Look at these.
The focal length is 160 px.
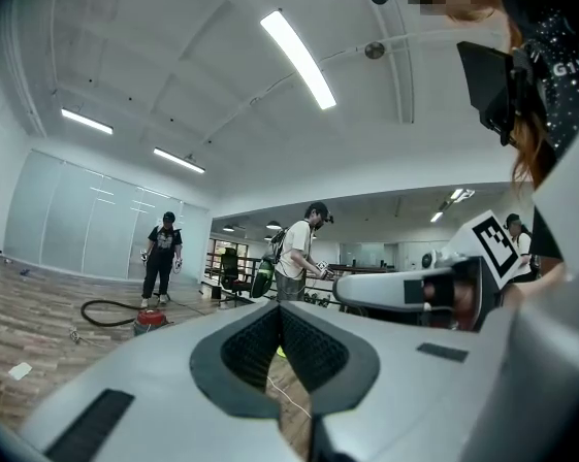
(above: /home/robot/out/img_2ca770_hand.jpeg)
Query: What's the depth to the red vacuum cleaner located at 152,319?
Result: about 0.98 meters
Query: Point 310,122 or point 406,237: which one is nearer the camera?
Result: point 310,122
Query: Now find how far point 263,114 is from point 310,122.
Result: about 1.01 meters
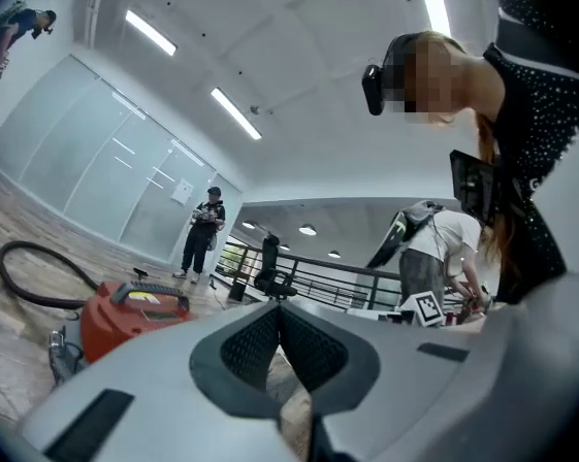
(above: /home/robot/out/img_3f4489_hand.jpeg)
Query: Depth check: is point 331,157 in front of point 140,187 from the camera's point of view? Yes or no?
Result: no
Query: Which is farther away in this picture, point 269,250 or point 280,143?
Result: point 280,143
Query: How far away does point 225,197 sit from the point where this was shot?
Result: about 3.84 meters
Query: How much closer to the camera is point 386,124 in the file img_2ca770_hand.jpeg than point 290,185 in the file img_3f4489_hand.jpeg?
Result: 1.21 meters
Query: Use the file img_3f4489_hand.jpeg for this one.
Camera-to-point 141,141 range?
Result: about 1.98 meters
